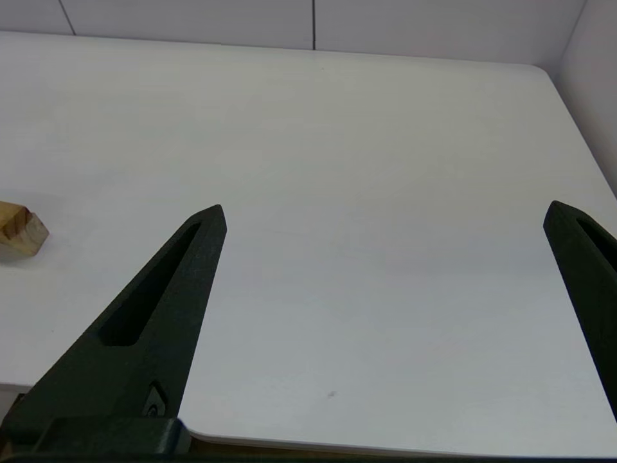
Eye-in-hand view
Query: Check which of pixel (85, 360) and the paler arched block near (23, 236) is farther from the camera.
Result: The paler arched block near (23, 236) lies farther out.
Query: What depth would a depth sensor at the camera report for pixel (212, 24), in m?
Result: That's 0.667 m.
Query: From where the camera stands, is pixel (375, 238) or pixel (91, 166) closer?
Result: It looks like pixel (375, 238) is nearer.
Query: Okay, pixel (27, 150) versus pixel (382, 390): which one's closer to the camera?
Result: Pixel (382, 390) sits closer.
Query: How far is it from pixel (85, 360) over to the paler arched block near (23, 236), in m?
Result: Estimated: 0.350 m.
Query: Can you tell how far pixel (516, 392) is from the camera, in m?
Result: Somewhere near 0.269 m.
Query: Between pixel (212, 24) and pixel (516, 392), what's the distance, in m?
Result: It comes to 0.657 m.
